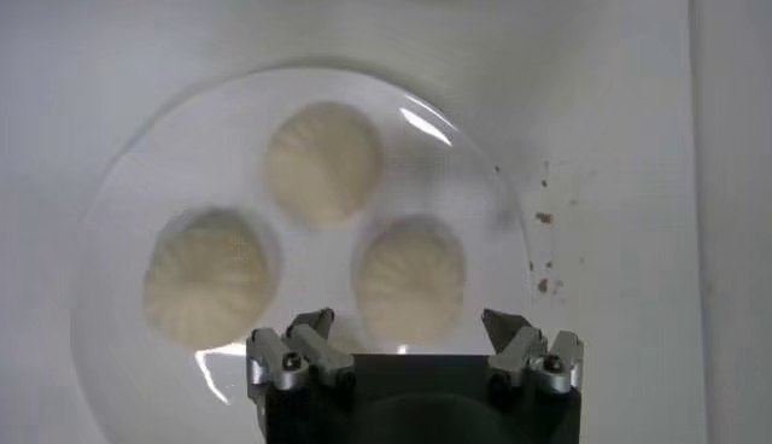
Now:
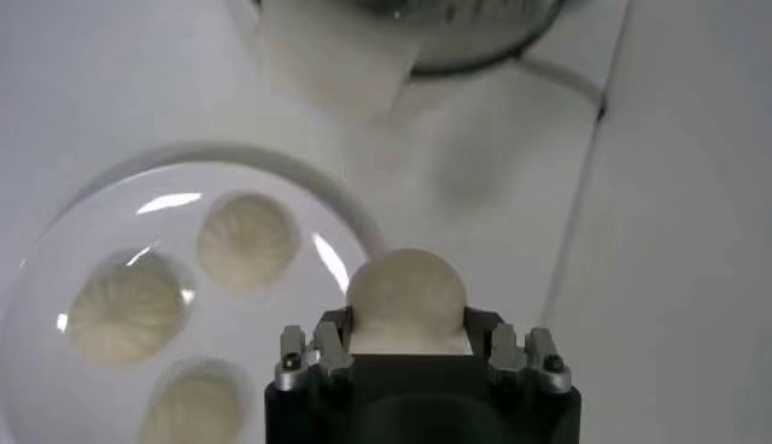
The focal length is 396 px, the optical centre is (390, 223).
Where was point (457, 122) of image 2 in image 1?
out of view
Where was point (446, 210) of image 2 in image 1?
[558, 19]
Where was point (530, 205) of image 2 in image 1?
out of view
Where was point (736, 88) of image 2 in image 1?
out of view
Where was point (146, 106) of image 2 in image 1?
[140, 27]
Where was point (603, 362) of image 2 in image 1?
out of view
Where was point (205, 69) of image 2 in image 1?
out of view
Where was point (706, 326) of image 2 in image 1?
out of view
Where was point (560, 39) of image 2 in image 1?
out of view
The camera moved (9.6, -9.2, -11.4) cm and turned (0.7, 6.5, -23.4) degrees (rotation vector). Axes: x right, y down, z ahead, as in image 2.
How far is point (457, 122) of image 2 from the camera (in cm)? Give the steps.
Match in image 1: out of view, so can't triangulate
Depth ~ 47.4 cm
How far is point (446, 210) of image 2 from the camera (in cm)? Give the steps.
Match in image 1: (558, 19)
Lens distortion: small
With the camera's turn undone = (558, 19) rotated by (-0.7, -6.5, 23.4) degrees = (569, 105)
Shift in x = 569 - 446 = 123 px
Pixels from centre = 569 - 390 = 179 px
Depth = (focal length * move right - pixels from centre * move ahead) / shift = (396 * 9.6 - 179 * (-11.4)) / 123 = (3801.6 - (-2040.6)) / 123 = 5842.2 / 123 = 47.5 cm
